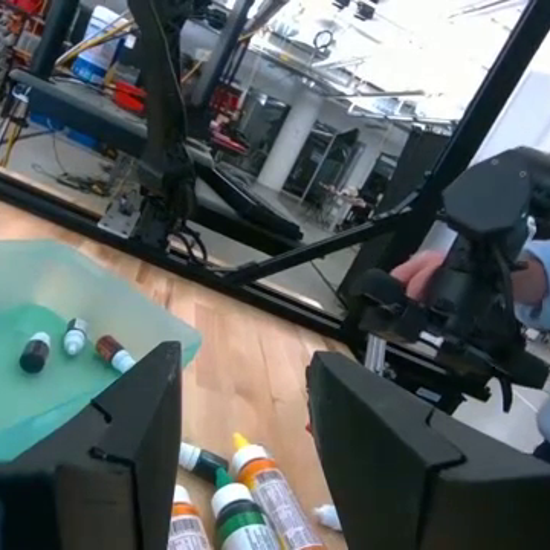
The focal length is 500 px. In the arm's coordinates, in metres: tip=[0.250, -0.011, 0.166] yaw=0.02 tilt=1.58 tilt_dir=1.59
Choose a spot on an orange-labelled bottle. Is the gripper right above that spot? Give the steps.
Orange-labelled bottle: pixel (254, 471)
Going straight down, the gripper lands: below the image
Gap right in the image: about 0.096 m
Gap up in the image: about 0.179 m
Image right, in the arm's axes = (cos(yaw), sin(yaw)) = (cos(0.02), sin(0.02)) = (1.000, 0.020)
Image up, in the arm's axes = (-sin(yaw), cos(yaw)) = (-0.020, 1.000)
Move = gap right * image right + gap up * image up = 0.096 * (1.000, 0.020) + 0.179 * (-0.020, 1.000) = (0.092, 0.181) m
New position = tip + move = (0.250, -0.011) + (0.092, 0.181) = (0.342, 0.170) m
Length of the move = sqrt(0.092^2 + 0.181^2) = 0.203 m
Lined up (within 0.02 m)? 0.203 >= 0.02, so no
